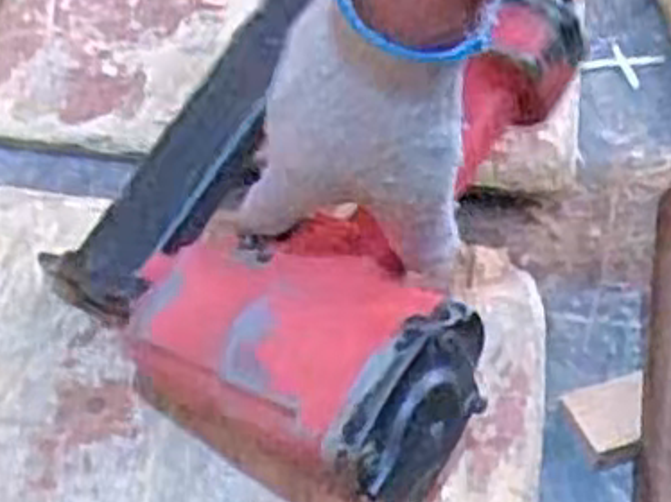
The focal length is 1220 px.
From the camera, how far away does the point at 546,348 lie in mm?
612

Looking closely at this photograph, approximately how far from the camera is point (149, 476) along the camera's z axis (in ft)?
1.840

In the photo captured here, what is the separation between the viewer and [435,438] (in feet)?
1.664

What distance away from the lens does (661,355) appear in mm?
579

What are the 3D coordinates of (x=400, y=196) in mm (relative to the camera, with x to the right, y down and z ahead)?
(27, -22, 502)

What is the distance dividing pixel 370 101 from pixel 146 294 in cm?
15.9

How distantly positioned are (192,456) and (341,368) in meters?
0.106

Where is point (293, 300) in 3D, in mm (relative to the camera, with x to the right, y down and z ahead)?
(-18, 22, 532)

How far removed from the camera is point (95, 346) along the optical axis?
60.8cm

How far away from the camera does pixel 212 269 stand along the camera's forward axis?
0.560 meters

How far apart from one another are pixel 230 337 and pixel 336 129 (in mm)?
103

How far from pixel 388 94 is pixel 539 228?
0.797ft

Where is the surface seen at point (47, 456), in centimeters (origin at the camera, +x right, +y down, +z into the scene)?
(-13.4, 9.6, 57.1)

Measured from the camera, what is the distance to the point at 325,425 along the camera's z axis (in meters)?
0.479

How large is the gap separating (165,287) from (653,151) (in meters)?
0.326

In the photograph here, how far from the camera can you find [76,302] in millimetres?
616

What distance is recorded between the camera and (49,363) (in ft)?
1.977

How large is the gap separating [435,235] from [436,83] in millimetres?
82
